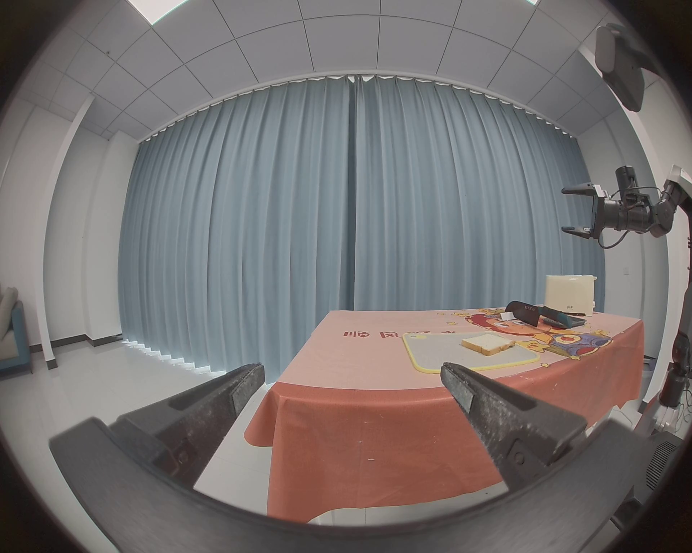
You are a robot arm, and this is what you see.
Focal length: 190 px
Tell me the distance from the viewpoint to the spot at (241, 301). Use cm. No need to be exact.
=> 132 cm.
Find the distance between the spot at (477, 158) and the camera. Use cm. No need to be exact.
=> Its depth is about 123 cm.
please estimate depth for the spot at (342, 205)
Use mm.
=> Looks like 1265 mm.
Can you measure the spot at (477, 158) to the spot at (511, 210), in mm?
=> 524 mm or so.
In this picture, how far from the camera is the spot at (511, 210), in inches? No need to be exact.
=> Maybe 47 in.
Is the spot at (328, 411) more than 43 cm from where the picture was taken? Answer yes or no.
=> no
